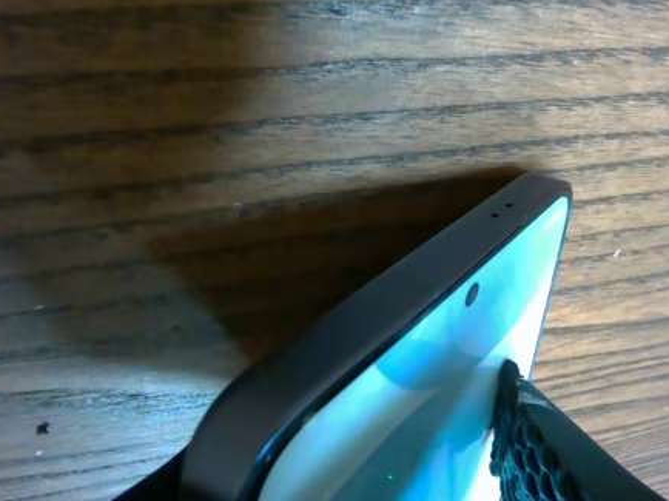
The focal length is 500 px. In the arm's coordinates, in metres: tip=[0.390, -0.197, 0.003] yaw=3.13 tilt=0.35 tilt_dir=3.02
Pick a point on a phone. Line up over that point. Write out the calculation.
Phone: pixel (353, 421)
Where the gripper would land: (400, 401)
Error right in the picture ≈ -0.013 m
Error up in the picture ≈ 0.026 m (measured parallel to the ground, though from here the point appears below the landing spot)
Picture right, in the arm's axes = (cos(yaw), sin(yaw)) = (cos(3.13), sin(3.13)) = (-1.000, 0.012)
Picture up, in the arm's axes = (-sin(yaw), cos(yaw)) = (-0.012, -1.000)
Move = error right * picture right + error up * picture up = -0.013 * (-1.000, 0.012) + 0.026 * (-0.012, -1.000) = (0.013, -0.026) m
Goal = tip + move = (0.390, -0.197) + (0.013, -0.026) = (0.403, -0.223) m
Length of the move = sqrt(0.013^2 + (-0.026)^2) = 0.029 m
Lined up to begin with (within 0.02 m)? 0.029 >= 0.02, so no
